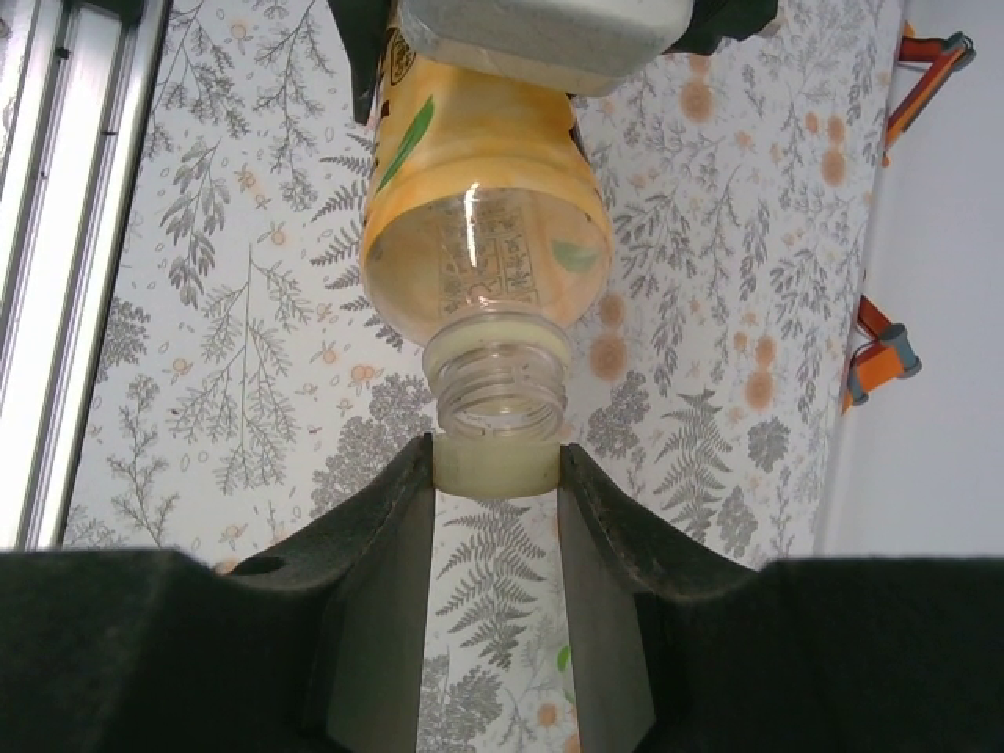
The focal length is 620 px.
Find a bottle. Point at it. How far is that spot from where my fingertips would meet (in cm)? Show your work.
Where the fingertips would meet: pixel (497, 453), depth ≈ 14.9 cm
Bottle: pixel (490, 234), depth ≈ 14.1 cm
Ahead = object depth - fingertip depth = 14.1 - 14.9 = -0.8 cm
Right of the fingertips ≈ -0.2 cm
Down from the fingertips ≈ -5.1 cm
Distance = sqrt(ahead^2 + right^2 + down^2) = sqrt((-0.8)^2 + (-0.2)^2 + (-5.1)^2) = 5.2 cm
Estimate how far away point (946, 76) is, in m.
0.697
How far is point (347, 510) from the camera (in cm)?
9.8
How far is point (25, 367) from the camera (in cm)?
36.6
